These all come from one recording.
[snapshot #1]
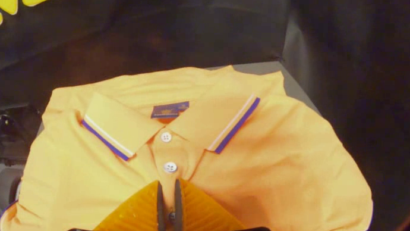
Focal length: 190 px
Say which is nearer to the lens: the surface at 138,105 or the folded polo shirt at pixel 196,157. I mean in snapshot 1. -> the folded polo shirt at pixel 196,157
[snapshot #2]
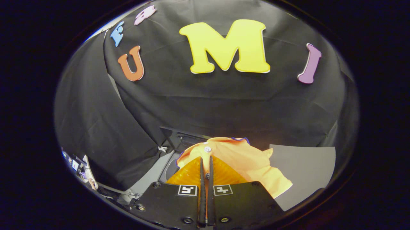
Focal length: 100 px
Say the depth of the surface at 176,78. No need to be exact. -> 0.53 m
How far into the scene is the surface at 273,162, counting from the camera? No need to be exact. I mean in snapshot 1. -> 0.14 m
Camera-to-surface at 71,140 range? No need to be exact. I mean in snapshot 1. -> 0.15 m
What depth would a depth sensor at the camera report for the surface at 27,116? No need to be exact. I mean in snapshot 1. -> 0.24 m
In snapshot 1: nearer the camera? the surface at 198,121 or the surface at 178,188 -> the surface at 178,188
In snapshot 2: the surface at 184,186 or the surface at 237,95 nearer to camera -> the surface at 184,186
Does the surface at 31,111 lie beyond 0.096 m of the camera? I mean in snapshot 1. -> yes
